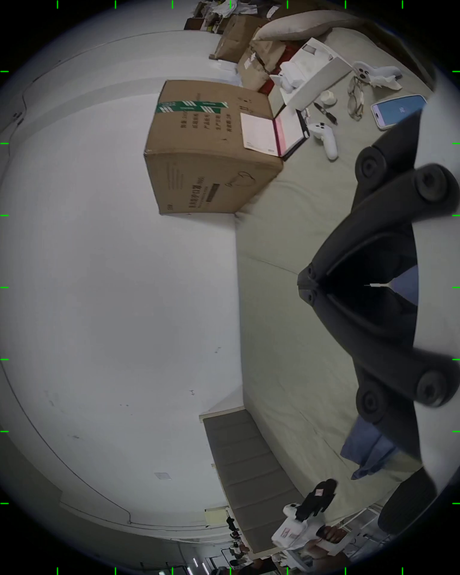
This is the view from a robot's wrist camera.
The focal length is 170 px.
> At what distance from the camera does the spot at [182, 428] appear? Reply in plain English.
The spot at [182, 428] is at a depth of 108.6 cm.
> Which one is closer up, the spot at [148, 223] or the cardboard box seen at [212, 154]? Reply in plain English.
Of the spot at [148, 223] and the cardboard box seen at [212, 154], the shallower in depth is the cardboard box seen at [212, 154].
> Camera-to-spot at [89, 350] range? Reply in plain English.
The z-distance from the camera to the spot at [89, 350] is 86.7 cm.
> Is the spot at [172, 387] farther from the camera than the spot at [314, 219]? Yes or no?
Yes
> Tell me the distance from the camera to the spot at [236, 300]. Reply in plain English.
From the lens, the spot at [236, 300] is about 114.2 cm away.
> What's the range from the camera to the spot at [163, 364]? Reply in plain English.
From the lens, the spot at [163, 364] is about 102.9 cm away.
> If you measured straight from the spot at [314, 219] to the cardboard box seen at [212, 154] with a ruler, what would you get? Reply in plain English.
The real-world distance between the spot at [314, 219] and the cardboard box seen at [212, 154] is approximately 38.2 cm.
